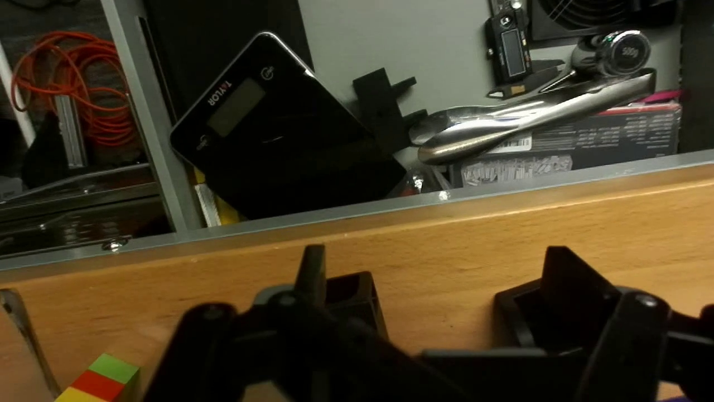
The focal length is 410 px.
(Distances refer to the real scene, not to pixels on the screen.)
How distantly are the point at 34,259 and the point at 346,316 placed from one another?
1.012ft

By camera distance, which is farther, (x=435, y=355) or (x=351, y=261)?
(x=351, y=261)

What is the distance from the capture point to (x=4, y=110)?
123.3 centimetres

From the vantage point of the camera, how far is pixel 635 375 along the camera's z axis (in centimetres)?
8.1

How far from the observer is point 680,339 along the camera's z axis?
11.0 centimetres

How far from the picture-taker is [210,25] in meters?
0.368

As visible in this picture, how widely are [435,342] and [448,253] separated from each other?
74 millimetres

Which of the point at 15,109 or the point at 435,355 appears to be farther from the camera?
the point at 15,109

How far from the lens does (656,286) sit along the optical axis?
292 mm

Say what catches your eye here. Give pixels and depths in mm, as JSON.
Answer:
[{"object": "scale", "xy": [290, 146], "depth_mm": 390}]

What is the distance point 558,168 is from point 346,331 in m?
0.359

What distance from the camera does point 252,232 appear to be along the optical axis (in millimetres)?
341

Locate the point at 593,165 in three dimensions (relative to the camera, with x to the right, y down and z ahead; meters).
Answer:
(0.222, -0.036, 0.387)

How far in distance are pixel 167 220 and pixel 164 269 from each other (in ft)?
0.425

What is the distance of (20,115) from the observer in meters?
1.223

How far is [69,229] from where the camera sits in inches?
18.55

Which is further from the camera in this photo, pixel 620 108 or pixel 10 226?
pixel 10 226

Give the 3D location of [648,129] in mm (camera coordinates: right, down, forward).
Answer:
(266, -67, 376)
